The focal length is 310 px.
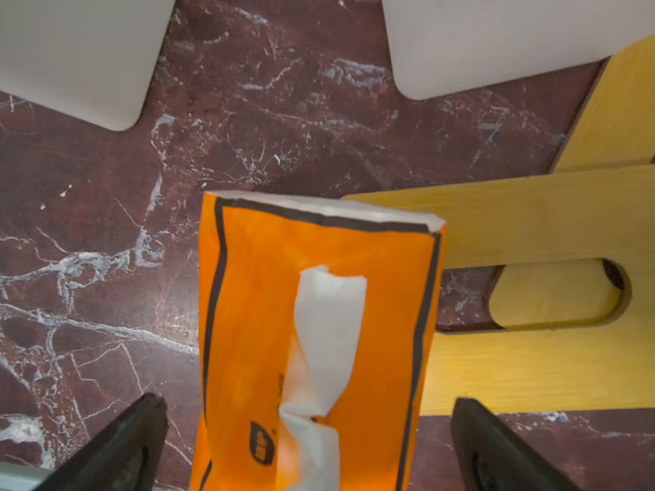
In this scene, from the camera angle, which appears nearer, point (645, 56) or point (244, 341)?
point (244, 341)

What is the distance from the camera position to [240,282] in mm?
107

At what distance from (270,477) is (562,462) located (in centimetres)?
19.8

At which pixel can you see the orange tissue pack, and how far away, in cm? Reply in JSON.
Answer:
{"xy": [253, 326], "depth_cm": 10.4}

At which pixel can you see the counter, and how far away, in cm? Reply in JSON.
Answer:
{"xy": [15, 255], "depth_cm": 18.0}

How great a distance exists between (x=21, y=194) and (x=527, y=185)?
30.2cm

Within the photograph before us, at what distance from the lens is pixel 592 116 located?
183 millimetres

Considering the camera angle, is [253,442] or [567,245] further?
[567,245]

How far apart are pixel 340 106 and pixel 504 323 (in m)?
0.15

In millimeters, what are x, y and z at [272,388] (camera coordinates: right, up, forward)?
(-18, -43, 99)

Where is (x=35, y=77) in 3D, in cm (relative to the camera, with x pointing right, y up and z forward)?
(-11.1, 5.9, 10.7)

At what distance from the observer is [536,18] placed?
108 mm

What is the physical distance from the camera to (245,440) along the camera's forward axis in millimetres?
104

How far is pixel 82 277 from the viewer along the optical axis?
0.18 metres

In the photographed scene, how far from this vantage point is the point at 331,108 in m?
0.18

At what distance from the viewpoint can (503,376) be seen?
19.1 cm

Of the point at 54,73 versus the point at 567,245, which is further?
the point at 567,245

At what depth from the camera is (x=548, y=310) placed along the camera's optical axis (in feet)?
0.63

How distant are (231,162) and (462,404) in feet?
0.52
